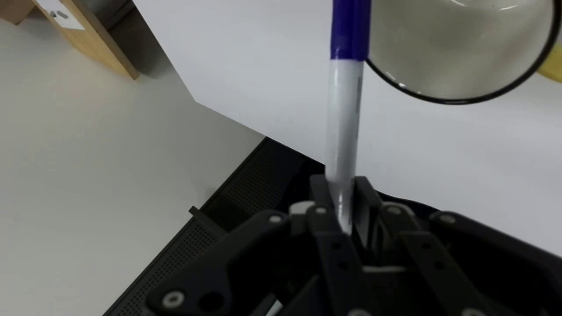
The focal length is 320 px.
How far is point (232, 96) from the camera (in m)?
0.593
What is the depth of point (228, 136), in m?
1.103
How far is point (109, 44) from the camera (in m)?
1.067
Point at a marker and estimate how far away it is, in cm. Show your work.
Location: (342, 113)
Edges: (328, 115), (359, 117)
Size in pixels = √((359 − 328)² + (117 − 115)²) = 31 px
Physical size ≈ 1.4 cm
Distance from the camera = focal length × physical size ÷ size in pixels = 320 × 1.4 ÷ 31 = 14.5 cm
